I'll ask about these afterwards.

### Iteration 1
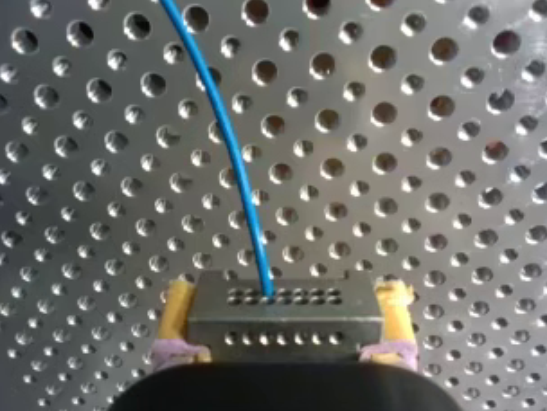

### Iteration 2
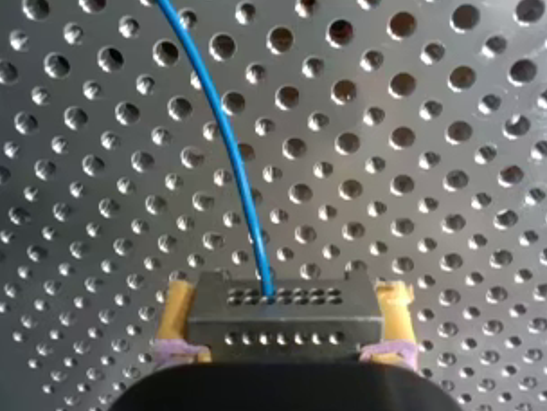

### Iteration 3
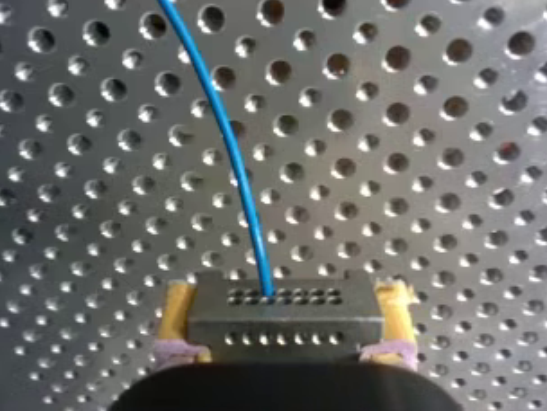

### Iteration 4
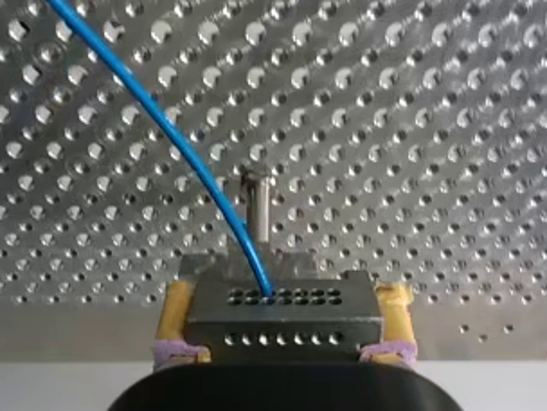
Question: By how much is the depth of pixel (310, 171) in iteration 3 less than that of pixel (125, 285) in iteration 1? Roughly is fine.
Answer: 0.04 m

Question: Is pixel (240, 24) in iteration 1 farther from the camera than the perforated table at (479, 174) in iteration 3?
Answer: no

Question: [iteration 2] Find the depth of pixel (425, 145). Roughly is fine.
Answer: about 0.20 m

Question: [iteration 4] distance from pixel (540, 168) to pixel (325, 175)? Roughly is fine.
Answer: about 0.12 m

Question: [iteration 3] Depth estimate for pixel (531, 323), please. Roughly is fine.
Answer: about 0.25 m

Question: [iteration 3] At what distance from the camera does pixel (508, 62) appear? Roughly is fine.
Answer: about 0.18 m

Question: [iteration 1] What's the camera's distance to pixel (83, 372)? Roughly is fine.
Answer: about 0.28 m

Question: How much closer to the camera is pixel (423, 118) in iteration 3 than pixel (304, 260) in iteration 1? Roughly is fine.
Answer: 0.04 m

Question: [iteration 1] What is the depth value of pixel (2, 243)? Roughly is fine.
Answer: about 0.24 m

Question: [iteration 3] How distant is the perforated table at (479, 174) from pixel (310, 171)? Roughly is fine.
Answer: about 0.07 m

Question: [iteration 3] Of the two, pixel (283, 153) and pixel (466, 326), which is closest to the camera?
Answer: pixel (283, 153)

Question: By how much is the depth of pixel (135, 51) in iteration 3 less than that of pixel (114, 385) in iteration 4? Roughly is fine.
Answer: 0.22 m

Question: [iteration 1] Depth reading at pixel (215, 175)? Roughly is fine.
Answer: about 0.21 m

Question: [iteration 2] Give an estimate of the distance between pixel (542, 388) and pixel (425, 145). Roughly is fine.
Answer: about 0.15 m

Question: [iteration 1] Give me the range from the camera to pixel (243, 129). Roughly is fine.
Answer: about 0.20 m

